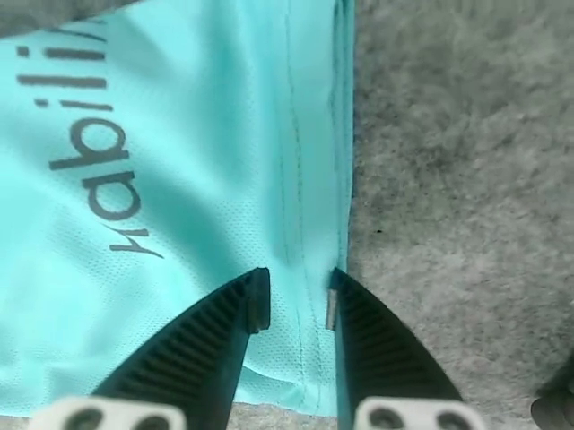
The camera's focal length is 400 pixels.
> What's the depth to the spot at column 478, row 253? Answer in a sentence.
In camera coordinates, the spot at column 478, row 253 has a depth of 0.13 m.
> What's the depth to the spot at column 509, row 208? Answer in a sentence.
In camera coordinates, the spot at column 509, row 208 has a depth of 0.12 m.
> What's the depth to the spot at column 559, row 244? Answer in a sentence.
In camera coordinates, the spot at column 559, row 244 has a depth of 0.13 m.
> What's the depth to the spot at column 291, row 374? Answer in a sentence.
In camera coordinates, the spot at column 291, row 374 has a depth of 0.14 m.
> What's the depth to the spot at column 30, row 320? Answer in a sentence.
In camera coordinates, the spot at column 30, row 320 has a depth of 0.14 m.
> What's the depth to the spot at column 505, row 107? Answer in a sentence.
In camera coordinates, the spot at column 505, row 107 has a depth of 0.11 m.
